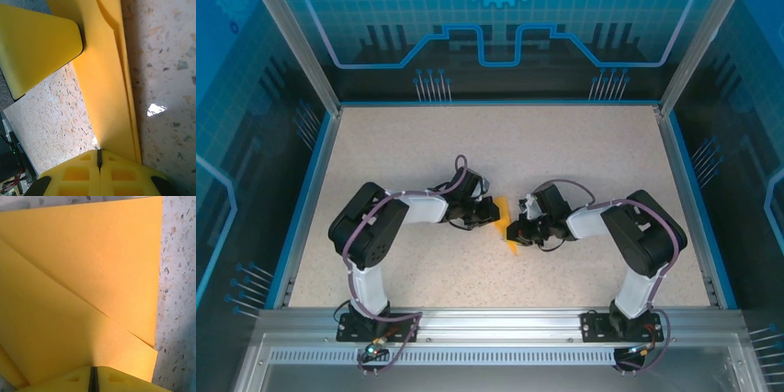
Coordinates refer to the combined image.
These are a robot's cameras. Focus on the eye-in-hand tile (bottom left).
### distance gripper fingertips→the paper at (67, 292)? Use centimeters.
3.9 cm.

